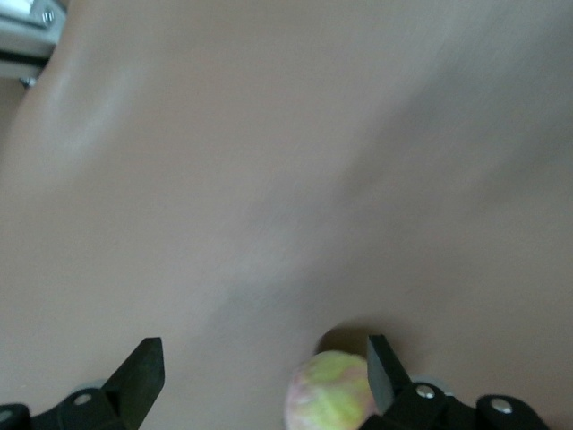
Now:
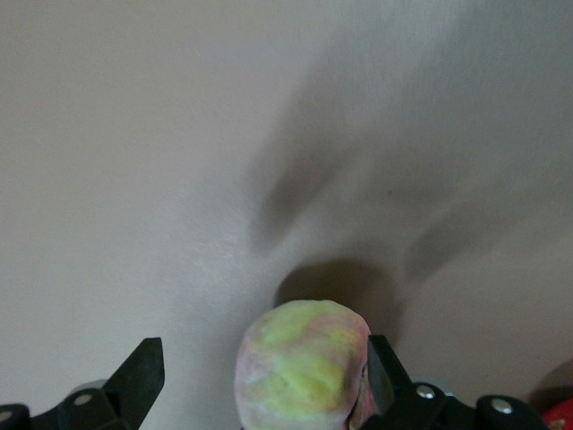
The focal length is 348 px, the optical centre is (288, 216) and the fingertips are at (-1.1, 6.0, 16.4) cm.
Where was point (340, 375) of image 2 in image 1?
[361, 408]
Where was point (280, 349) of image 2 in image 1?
[324, 385]
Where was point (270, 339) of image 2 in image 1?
[317, 376]
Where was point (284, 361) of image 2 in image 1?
[325, 393]
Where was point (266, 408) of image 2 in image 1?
[309, 422]
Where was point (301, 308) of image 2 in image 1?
[339, 358]
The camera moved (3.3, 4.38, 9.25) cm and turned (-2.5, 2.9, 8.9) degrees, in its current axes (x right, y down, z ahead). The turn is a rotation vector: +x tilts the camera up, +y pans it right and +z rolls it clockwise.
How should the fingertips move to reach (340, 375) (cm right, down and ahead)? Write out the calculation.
Same point in image 1: (361, 408)
Lens distortion: small
Without the rotation = (361, 408) rotated by (2.5, -2.9, -8.9) degrees = (368, 375)
Shift in x = 368 - 340 = 28 px
Pixels from centre = 368 - 288 = 80 px
Depth = (focal length * move right - pixels from centre * move ahead) / shift = (348 * 3.3 - 80 * 9.25) / 28 = (1148.4 - 740) / 28 = 408.4 / 28 = 14.6 cm
Right of the camera = (x - centre x) * depth / focal length = (340 - 288) * 14.6 / 348 = 2.2 cm
Down from the camera = (y - centre y) * depth / focal length = (375 - 216) * 14.6 / 348 = 6.7 cm
Offset = (right, down, depth) - fingertips = (2.2, 6.7, 14.6) - (-1.1, 6.0, 16.4) = (3.3, 0.7, -1.8) cm
Is that point where the fingertips would close? maybe
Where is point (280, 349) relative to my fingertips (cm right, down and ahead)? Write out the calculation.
Same point in image 1: (324, 385)
Lens distortion: small
Without the rotation = (324, 385) rotated by (2.5, -2.9, -8.9) degrees = (330, 360)
Shift in x = 330 - 280 = 50 px
Pixels from centre = 330 - 288 = 42 px
Depth = (focal length * move right - pixels from centre * move ahead) / shift = (348 * 3.3 - 42 * 9.25) / 50 = (1148.4 - 388.5) / 50 = 759.9 / 50 = 15.2 cm
Right of the camera = (x - centre x) * depth / focal length = (280 - 288) * 15.2 / 348 = -0.3 cm
Down from the camera = (y - centre y) * depth / focal length = (349 - 216) * 15.2 / 348 = 5.8 cm
Offset = (right, down, depth) - fingertips = (-0.3, 5.8, 15.2) - (-1.1, 6.0, 16.4) = (0.8, -0.2, -1.2) cm
Is that point where the fingertips would close? yes
